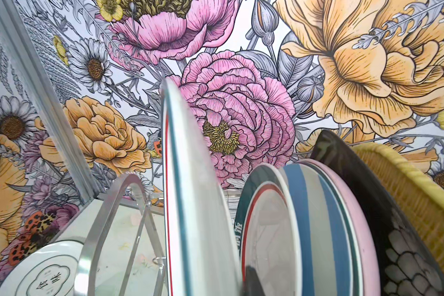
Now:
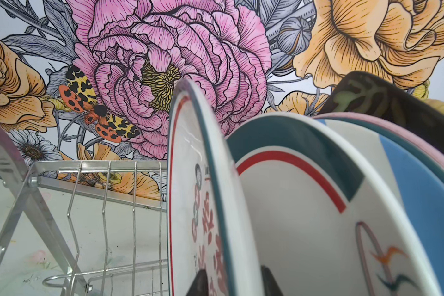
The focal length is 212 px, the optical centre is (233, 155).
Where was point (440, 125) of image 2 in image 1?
[360, 166]
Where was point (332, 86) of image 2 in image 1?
[351, 121]
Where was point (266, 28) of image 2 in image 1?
[287, 88]
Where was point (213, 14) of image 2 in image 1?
[247, 85]
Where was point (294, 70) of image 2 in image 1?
[315, 113]
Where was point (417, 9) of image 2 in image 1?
[416, 53]
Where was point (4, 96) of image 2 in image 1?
[124, 151]
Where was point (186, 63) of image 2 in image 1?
[232, 118]
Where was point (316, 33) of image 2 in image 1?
[327, 84]
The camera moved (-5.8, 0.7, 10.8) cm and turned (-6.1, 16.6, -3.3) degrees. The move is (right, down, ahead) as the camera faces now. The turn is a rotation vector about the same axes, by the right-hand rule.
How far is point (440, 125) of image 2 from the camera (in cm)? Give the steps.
Match in image 1: (360, 166)
Lens distortion: small
Corrected for the turn = (360, 166) rotated by (6.1, -16.6, 3.3) degrees = (287, 148)
Shift in x = 287 - 440 = -153 px
Pixels from centre = 287 - 233 = 54 px
Depth = (focal length × move right - pixels from centre × move ahead) / shift = (212 × (-5.8) - 54 × 10.8) / (-153) = (-1229.6 - 583.2) / (-153) = -1812.8 / (-153) = 11.8 cm
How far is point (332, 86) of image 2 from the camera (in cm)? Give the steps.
Match in image 1: (351, 121)
Lens distortion: small, but non-square pixels can throw off triangulation
Estimated depth ≈ 36.8 cm
